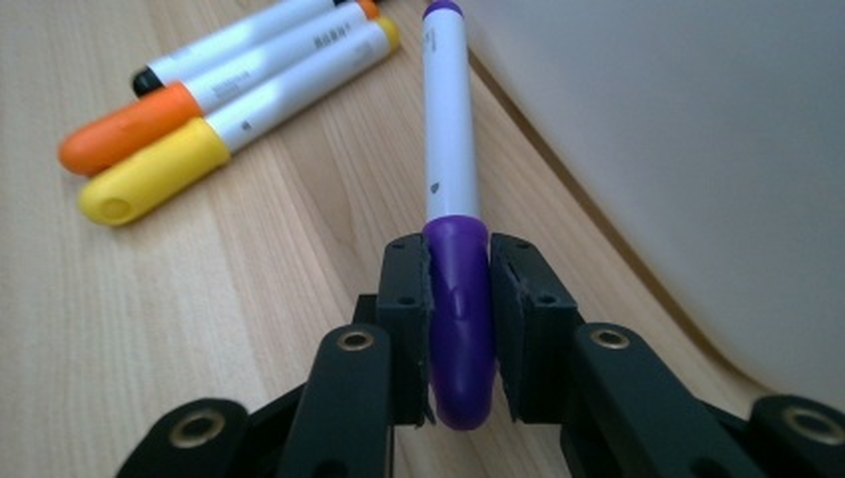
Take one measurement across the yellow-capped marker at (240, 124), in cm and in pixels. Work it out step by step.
True size ≈ 13.1 cm
Opposite edges: (86, 214), (396, 34)
Size in pixels = sqrt((396 - 86)^2 + (214 - 34)^2) = 358 px
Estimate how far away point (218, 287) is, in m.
0.14
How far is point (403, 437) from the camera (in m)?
0.12
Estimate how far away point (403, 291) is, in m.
0.08
